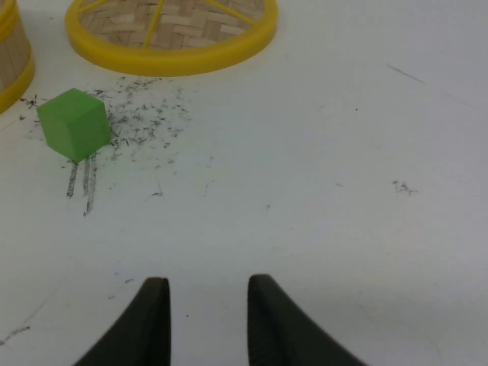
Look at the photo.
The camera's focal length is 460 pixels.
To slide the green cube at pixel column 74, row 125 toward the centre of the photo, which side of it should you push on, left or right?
left
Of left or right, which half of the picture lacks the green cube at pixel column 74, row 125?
right
